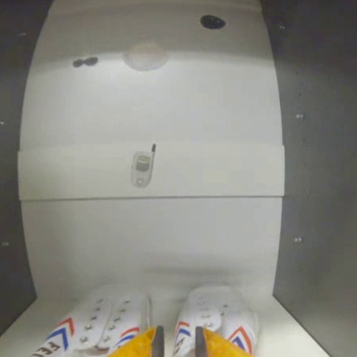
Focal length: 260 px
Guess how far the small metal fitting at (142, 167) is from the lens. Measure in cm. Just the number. 30.5
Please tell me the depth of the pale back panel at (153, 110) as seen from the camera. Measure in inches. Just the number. 12.3
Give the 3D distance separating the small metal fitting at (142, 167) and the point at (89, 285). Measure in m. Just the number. 0.184
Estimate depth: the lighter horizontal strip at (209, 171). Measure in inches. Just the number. 12.2
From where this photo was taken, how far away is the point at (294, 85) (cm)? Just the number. 27.7
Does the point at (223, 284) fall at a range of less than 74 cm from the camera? Yes
